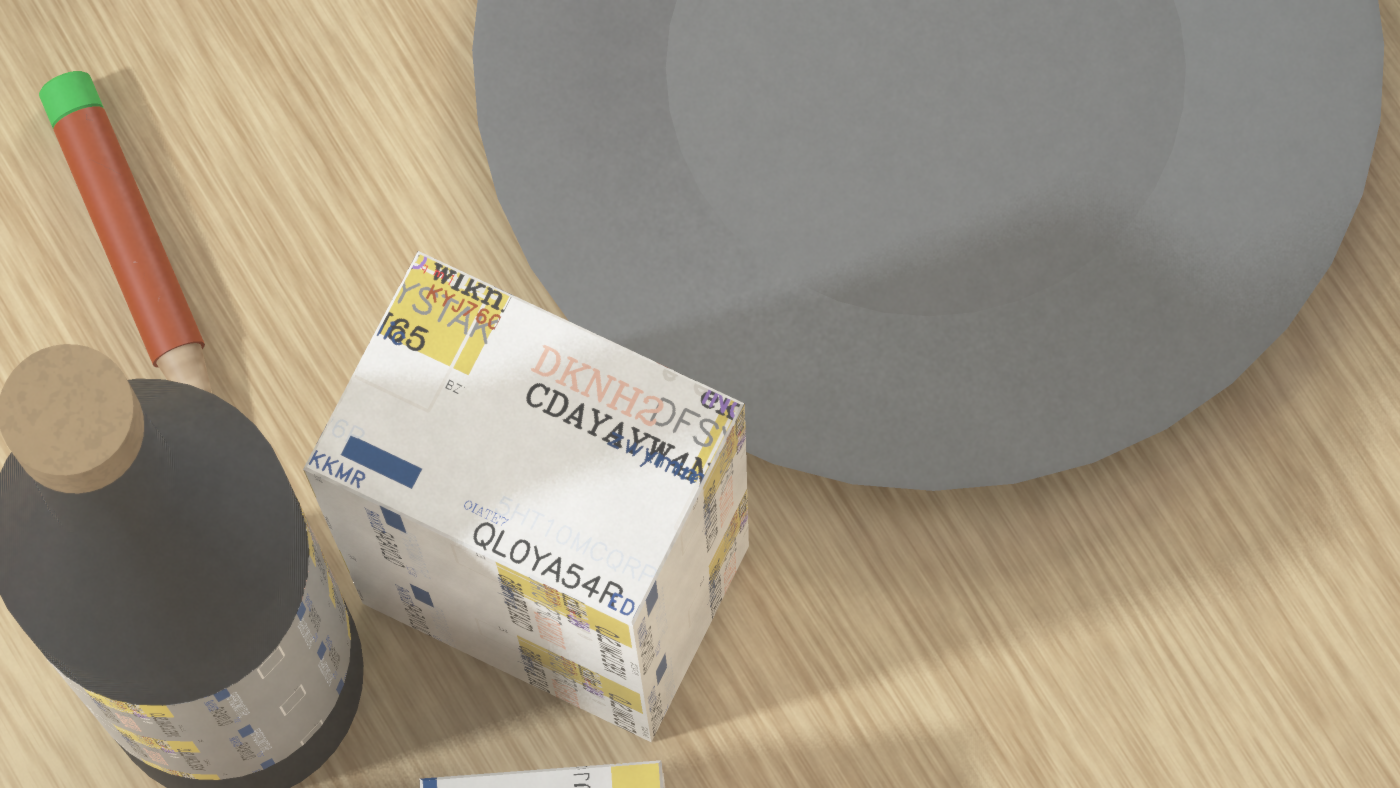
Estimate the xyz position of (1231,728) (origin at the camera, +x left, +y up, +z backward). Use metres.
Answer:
(-0.152, -0.096, -1.233)

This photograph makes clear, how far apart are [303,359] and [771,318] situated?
0.453 ft

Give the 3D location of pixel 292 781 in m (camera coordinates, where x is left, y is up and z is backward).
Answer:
(0.116, -0.110, -1.227)

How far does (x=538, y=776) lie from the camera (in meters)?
1.15

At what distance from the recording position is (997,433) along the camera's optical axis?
1.24 meters

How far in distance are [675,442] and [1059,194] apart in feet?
0.74

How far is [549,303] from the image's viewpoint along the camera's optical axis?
1.27 m

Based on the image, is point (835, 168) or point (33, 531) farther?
point (835, 168)

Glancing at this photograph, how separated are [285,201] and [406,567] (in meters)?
0.17

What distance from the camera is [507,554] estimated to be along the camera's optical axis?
1.08 metres

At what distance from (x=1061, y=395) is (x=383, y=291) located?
202 millimetres

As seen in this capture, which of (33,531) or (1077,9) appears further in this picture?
(1077,9)

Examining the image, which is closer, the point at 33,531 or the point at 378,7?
the point at 33,531

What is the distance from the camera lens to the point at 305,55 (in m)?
1.29

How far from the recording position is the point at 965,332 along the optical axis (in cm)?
125.8

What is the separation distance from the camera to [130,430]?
3.122ft

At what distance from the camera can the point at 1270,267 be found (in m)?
1.25
